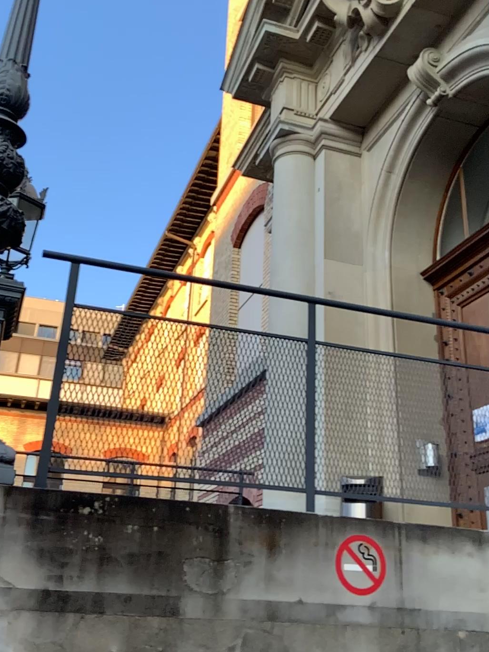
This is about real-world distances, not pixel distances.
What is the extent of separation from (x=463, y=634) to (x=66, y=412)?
166cm

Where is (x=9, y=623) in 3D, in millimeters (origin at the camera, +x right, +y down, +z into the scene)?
(-683, 865, 2289)

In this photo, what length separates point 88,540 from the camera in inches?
95.7

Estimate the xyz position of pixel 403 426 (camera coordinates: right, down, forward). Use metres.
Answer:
(0.72, 0.45, 3.42)

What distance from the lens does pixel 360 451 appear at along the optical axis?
3314 millimetres

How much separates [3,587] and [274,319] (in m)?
1.58

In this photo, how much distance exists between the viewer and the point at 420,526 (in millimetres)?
2913

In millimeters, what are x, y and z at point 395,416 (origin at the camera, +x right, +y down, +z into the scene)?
(684, 406, 3420)

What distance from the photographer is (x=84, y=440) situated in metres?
2.96

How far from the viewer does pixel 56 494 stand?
8.06 ft

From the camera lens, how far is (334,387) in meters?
3.36

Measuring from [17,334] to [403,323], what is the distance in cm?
174

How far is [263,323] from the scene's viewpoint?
3.36 metres

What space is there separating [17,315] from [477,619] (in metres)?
2.02

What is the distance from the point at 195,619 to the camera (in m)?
2.47

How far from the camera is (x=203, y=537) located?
256cm

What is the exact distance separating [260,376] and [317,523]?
78 cm
